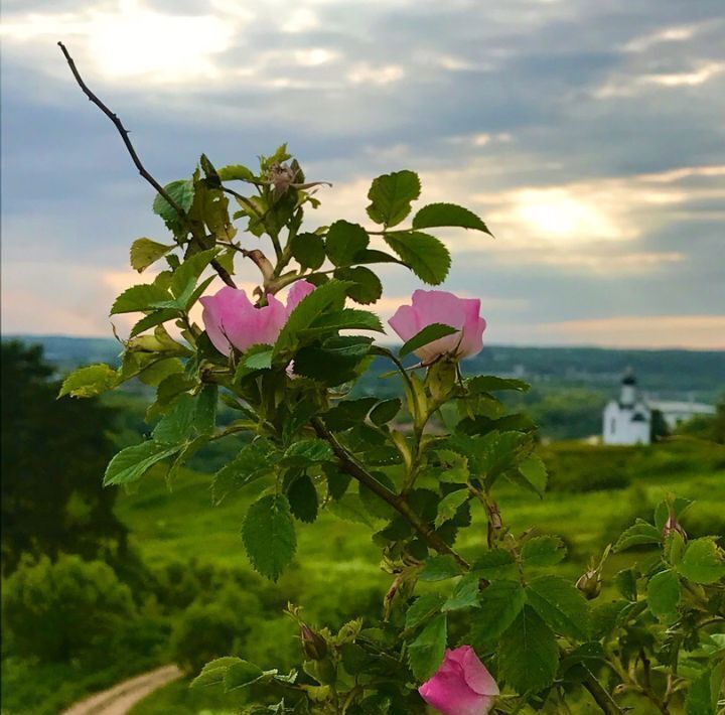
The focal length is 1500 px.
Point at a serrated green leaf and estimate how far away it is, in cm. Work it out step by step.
Position in the image: (270, 535)
Opposite edges: (269, 494), (271, 579)
Size in the image = √((271 - 269)² + (579 - 494)²) = 85 px
Real size ≈ 3.4 cm
Depth = focal length · real size / size in the image = 1500 · 3.4 / 85 = 60.0 cm
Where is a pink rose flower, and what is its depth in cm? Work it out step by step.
Position in the image: (247, 317)
Opposite edges: (205, 327), (313, 289)
Size in the image = √((313 - 205)² + (327 - 289)²) = 114 px
Real size ≈ 4.8 cm
Depth = focal length · real size / size in the image = 1500 · 4.8 / 114 = 63.2 cm
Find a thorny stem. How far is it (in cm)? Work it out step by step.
Position in the image: (135, 155)
Opposite edges: (58, 42), (232, 286)
Size in the image = √((232 - 58)² + (286 - 42)²) = 300 px
Real size ≈ 13.5 cm
Depth = focal length · real size / size in the image = 1500 · 13.5 / 300 = 67.5 cm
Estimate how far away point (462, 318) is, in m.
0.67
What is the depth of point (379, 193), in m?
0.69
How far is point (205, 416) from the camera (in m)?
0.63
